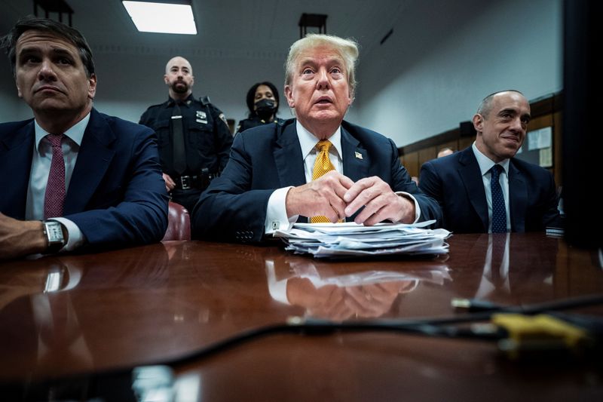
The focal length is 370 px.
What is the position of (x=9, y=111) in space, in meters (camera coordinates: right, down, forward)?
(-4.94, -1.52, 6.30)

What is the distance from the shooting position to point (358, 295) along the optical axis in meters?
0.45

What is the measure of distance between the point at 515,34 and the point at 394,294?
4.12 meters

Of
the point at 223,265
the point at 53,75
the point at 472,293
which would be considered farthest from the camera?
the point at 53,75

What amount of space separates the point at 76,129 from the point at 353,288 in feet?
4.16

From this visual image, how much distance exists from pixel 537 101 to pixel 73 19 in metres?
6.49

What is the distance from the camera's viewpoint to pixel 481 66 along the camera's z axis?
4152 mm

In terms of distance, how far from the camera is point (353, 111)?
27.8 ft

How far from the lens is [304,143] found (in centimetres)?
148

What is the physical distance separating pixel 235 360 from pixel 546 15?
408cm

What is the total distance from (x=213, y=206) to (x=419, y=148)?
5.00m

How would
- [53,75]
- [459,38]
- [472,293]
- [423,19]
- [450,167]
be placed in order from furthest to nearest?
[423,19]
[459,38]
[450,167]
[53,75]
[472,293]

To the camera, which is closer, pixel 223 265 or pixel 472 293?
pixel 472 293

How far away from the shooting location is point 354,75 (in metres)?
1.66

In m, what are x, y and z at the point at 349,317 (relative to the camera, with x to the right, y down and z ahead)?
(0.05, 0.11, 0.37)

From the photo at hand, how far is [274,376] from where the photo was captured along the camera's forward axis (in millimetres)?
249

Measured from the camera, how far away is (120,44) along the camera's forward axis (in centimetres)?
684

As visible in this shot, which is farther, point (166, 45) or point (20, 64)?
point (166, 45)

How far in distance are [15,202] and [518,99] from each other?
8.65 feet

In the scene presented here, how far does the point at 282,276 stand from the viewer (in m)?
0.59

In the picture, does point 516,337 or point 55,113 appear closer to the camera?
point 516,337

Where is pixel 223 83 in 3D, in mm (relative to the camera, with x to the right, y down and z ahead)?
(-1557, -2347, 7434)

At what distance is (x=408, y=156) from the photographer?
20.1ft
